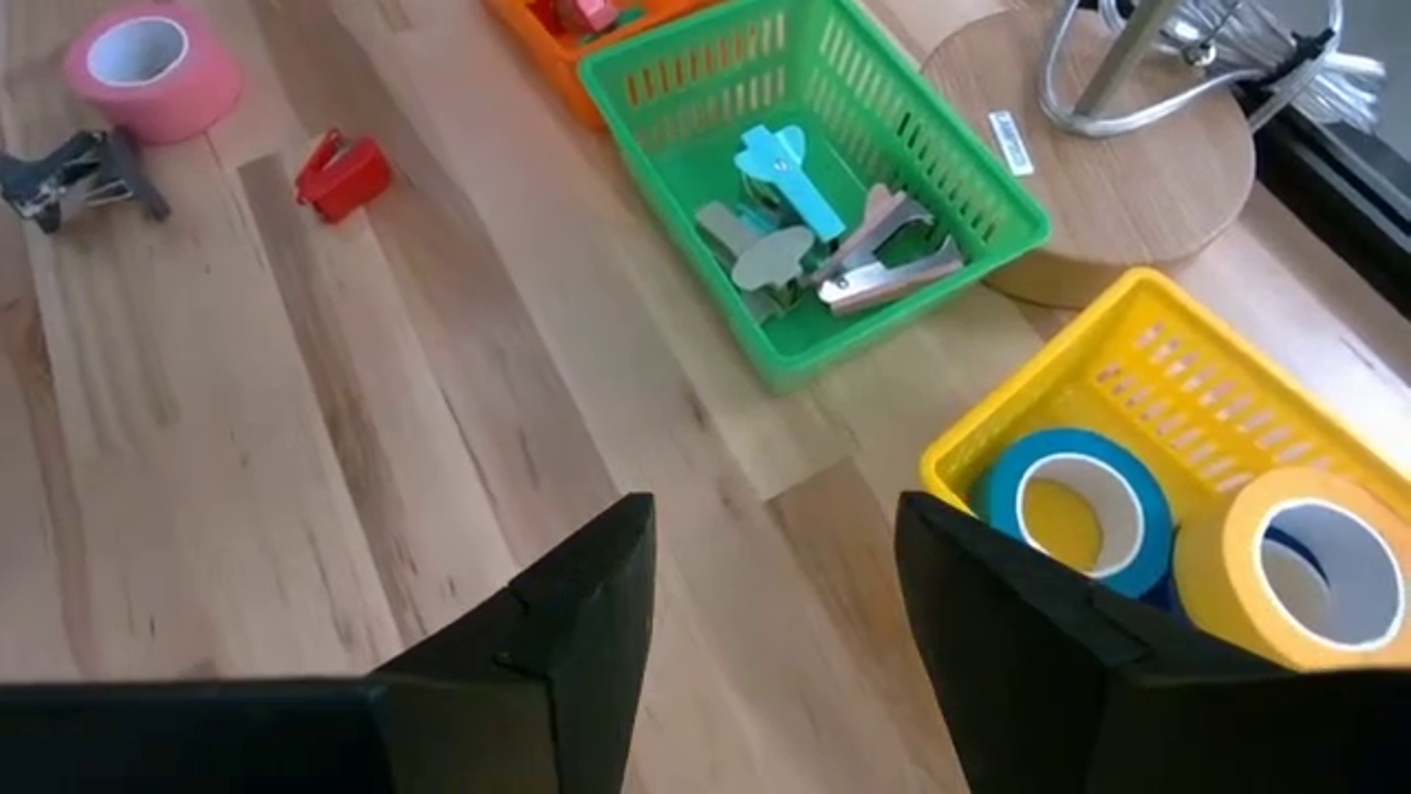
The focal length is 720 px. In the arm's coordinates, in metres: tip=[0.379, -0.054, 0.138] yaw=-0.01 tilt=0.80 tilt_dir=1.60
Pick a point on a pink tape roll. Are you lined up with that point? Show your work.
Pink tape roll: pixel (151, 65)
Going straight down, the gripper lands at: (770, 638)
Offset right in the image ≈ -0.281 m
Offset up in the image ≈ 0.248 m
Image right, in the arm's axes = (cos(yaw), sin(yaw)) = (cos(-0.01), sin(-0.01)) = (1.000, -0.010)
Image up, in the arm's axes = (-sin(yaw), cos(yaw)) = (0.010, 1.000)
Move = offset right * image right + offset up * image up = -0.281 * (1.000, -0.010) + 0.248 * (0.010, 1.000) = (-0.279, 0.251) m
Target = tip + move = (0.379, -0.054) + (-0.279, 0.251) = (0.100, 0.197) m
Distance to move = sqrt((-0.279)^2 + 0.251^2) = 0.375 m
Lined up (within 0.02 m)? 0.375 >= 0.02, so no
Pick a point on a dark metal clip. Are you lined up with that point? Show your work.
Dark metal clip: pixel (78, 179)
Going straight down, the gripper lands at: (770, 638)
Offset right in the image ≈ -0.294 m
Offset up in the image ≈ 0.184 m
Image right, in the arm's axes = (cos(yaw), sin(yaw)) = (cos(-0.01), sin(-0.01)) = (1.000, -0.010)
Image up, in the arm's axes = (-sin(yaw), cos(yaw)) = (0.010, 1.000)
Move = offset right * image right + offset up * image up = -0.294 * (1.000, -0.010) + 0.184 * (0.010, 1.000) = (-0.292, 0.187) m
Target = tip + move = (0.379, -0.054) + (-0.292, 0.187) = (0.087, 0.133) m
Distance to move = sqrt((-0.292)^2 + 0.187^2) = 0.347 m
Lined up (within 0.02 m)? 0.347 >= 0.02, so no
